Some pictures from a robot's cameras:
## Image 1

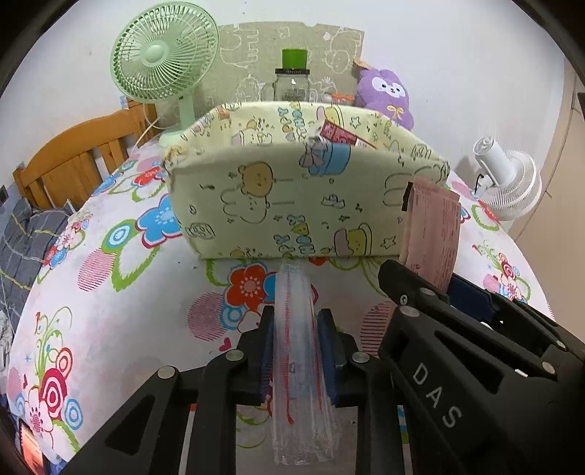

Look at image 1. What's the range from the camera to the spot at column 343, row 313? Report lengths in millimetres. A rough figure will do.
157 millimetres
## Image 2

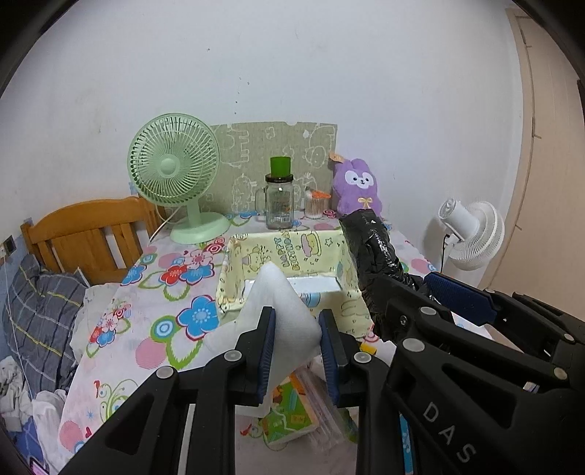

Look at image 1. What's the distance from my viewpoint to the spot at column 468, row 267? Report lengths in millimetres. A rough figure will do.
189 millimetres
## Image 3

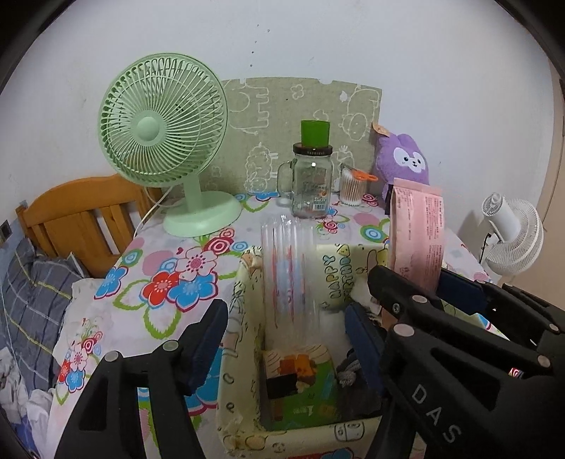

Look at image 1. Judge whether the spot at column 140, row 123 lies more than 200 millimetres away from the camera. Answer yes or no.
Yes
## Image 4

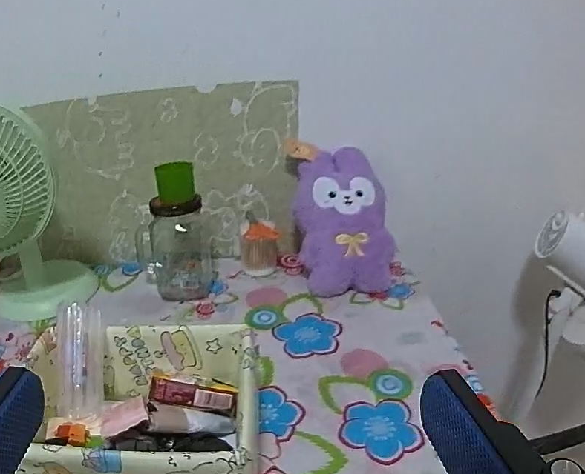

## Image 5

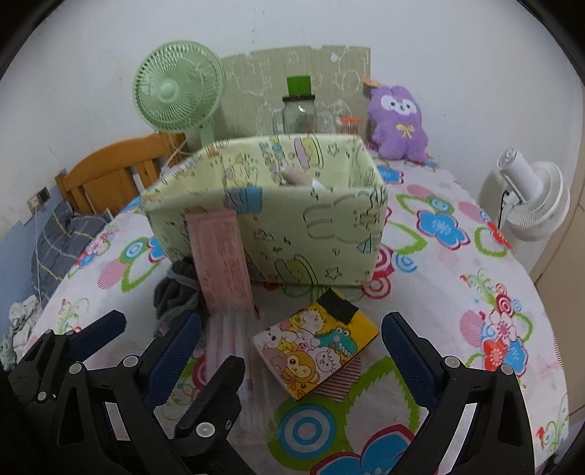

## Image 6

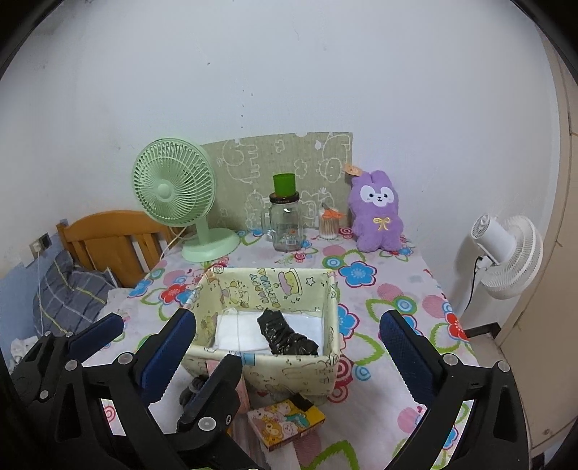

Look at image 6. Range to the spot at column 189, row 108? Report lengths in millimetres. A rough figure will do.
527 millimetres
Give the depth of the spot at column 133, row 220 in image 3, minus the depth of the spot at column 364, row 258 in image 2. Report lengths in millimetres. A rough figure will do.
405 millimetres
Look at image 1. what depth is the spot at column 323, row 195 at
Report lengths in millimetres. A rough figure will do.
138 millimetres
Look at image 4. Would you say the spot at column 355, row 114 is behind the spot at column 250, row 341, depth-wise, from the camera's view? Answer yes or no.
Yes
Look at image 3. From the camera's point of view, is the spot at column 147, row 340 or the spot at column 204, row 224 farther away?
The spot at column 204, row 224
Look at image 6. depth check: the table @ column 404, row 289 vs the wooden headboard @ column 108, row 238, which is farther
The wooden headboard
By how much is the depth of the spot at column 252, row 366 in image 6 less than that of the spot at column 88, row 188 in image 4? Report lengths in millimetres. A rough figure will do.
490 millimetres
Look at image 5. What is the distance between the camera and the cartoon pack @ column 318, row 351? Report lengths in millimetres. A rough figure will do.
133 millimetres
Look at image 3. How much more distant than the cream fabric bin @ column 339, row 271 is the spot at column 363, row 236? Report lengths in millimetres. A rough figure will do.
180 millimetres
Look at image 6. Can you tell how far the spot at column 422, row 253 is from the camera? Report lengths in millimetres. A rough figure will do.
683 millimetres
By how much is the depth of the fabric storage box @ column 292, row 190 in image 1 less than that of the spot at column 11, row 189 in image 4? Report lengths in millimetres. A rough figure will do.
334 millimetres
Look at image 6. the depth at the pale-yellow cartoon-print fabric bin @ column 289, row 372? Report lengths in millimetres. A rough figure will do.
203 millimetres
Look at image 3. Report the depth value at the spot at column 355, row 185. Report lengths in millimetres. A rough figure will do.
448 millimetres
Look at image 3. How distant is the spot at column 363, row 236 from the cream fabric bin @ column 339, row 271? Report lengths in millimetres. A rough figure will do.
207 millimetres
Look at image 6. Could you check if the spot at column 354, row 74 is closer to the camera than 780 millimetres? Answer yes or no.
Yes
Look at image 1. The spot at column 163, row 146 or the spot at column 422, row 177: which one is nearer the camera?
The spot at column 422, row 177
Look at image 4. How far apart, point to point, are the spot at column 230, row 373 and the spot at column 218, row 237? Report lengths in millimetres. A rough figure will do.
375 millimetres
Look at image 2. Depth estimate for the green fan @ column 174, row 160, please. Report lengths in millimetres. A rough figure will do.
381 millimetres
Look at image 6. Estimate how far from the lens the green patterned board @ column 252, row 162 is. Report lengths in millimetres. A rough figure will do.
606 millimetres
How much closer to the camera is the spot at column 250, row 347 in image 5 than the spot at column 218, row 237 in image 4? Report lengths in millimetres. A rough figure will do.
605 millimetres
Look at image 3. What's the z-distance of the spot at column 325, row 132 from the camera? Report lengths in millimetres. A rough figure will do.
339 millimetres
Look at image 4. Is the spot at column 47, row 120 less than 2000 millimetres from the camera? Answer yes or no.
Yes
